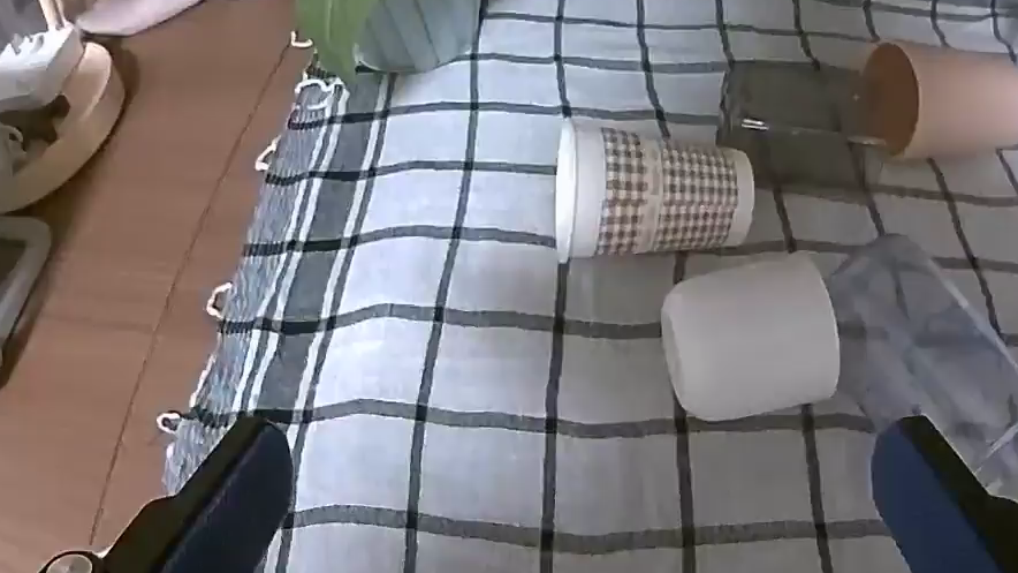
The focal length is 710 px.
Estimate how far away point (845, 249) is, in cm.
37.1
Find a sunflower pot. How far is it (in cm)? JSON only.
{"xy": [407, 5], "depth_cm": 42.8}
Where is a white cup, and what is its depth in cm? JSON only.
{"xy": [752, 336], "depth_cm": 27.5}
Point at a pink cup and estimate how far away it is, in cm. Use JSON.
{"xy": [948, 99], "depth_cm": 36.9}
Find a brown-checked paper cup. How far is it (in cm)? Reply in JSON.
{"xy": [654, 189], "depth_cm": 33.1}
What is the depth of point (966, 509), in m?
0.075
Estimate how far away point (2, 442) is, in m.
0.297
